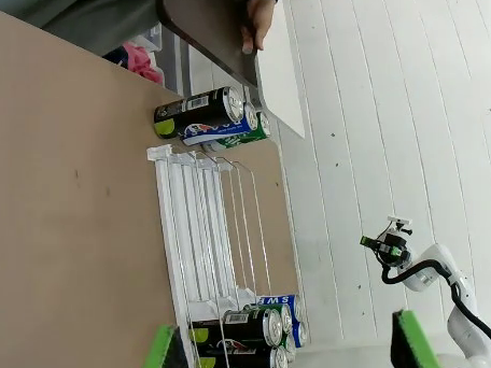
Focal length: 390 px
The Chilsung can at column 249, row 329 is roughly 5.5 centimeters across.
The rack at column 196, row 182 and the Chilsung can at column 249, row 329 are 28.2 centimeters apart.
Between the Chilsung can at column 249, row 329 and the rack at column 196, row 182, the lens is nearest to the Chilsung can.
